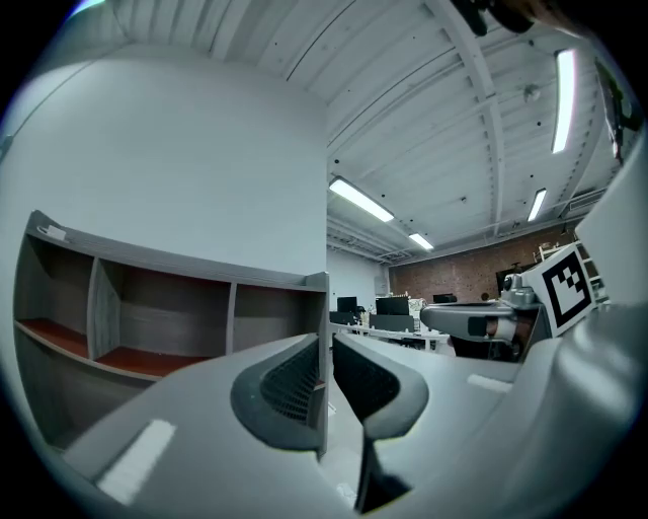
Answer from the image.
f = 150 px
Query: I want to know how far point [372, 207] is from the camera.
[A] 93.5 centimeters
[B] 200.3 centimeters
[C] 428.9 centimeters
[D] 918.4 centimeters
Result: B
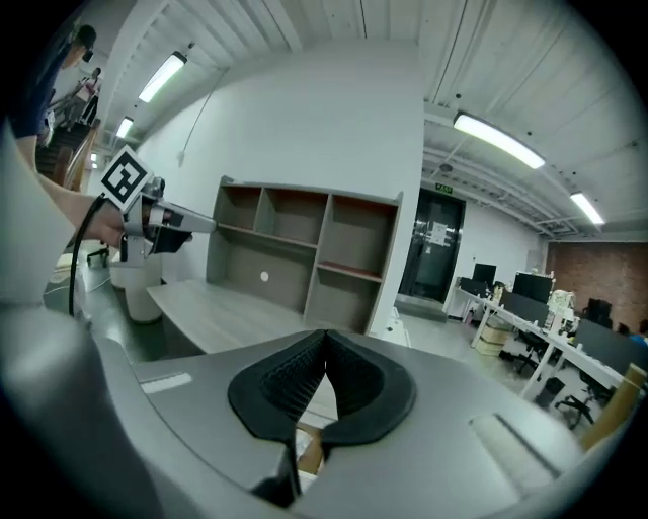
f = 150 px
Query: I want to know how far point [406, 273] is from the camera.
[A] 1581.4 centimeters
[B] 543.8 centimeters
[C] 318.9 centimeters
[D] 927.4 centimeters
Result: C
